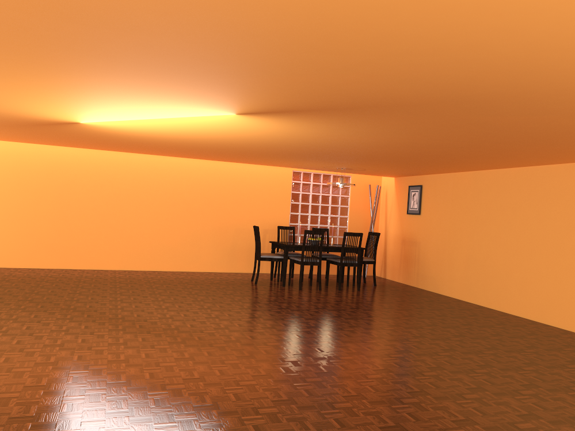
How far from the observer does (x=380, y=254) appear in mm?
8867

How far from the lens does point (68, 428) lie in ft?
7.45

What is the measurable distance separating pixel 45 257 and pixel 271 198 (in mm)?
3457

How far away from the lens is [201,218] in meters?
7.97

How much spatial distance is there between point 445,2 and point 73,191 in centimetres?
678

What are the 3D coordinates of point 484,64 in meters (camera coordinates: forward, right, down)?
(2.21, 0.85, -0.65)

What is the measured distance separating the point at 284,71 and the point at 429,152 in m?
3.03

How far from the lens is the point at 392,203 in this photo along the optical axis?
858cm

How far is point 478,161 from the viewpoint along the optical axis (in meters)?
5.68

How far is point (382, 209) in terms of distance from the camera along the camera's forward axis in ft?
29.2

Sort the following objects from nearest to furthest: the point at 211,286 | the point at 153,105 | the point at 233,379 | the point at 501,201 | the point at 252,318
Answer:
the point at 233,379, the point at 153,105, the point at 252,318, the point at 501,201, the point at 211,286

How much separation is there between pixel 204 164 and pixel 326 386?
5475 millimetres

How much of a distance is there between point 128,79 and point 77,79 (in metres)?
0.33

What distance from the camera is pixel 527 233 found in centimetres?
576

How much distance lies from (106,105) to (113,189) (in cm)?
404

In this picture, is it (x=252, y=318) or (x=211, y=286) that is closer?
(x=252, y=318)

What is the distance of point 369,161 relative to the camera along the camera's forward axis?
21.0 ft

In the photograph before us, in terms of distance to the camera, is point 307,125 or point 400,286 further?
point 400,286

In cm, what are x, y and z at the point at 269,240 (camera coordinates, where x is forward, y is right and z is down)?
(834, -30, 41)

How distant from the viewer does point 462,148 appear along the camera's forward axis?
471cm

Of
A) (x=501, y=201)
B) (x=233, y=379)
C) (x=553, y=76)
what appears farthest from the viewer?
(x=501, y=201)

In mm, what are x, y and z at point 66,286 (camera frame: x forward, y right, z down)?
(5933, -2566, 822)
